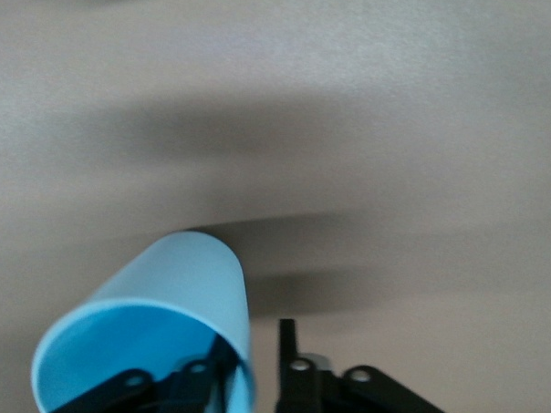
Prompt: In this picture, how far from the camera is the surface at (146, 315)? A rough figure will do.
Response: That's 196 mm.

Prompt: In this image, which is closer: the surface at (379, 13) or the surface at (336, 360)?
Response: The surface at (379, 13) is the nearer one.

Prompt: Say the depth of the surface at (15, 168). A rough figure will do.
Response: It's 188 mm away.

